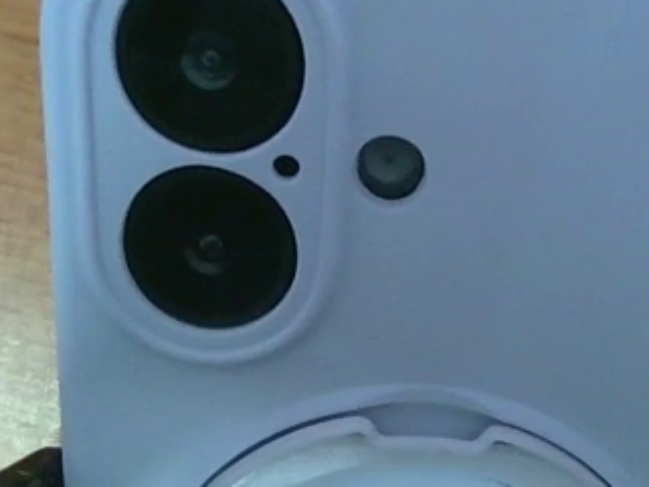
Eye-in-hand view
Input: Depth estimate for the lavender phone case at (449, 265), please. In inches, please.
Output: Somewhere near 2.9 in.
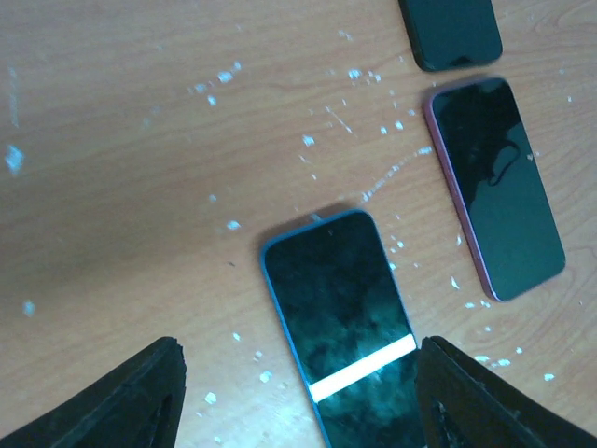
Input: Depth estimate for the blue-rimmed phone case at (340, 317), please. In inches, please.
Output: Somewhere near 8.0 in.
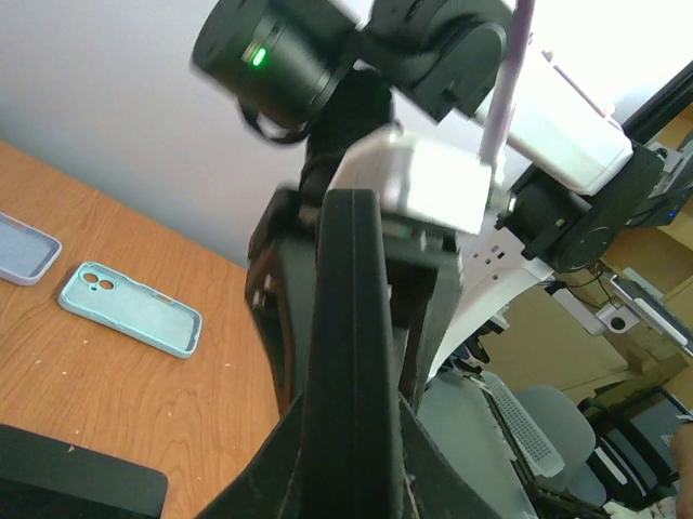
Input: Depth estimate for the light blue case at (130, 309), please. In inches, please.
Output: Somewhere near 19.0 in.
